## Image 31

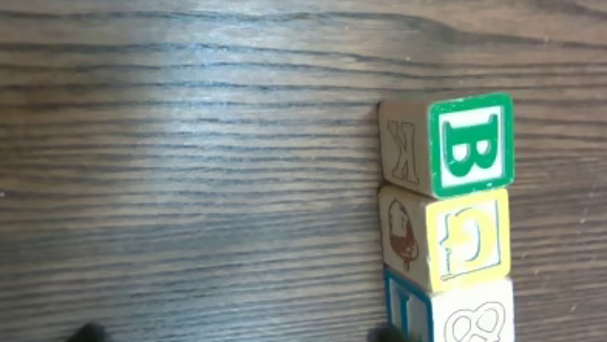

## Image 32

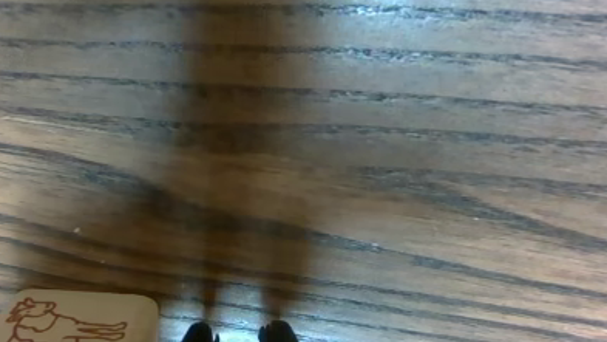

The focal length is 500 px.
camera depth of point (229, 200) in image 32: 0.095 m
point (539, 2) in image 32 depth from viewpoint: 0.091 m
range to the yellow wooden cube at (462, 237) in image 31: 0.166 m
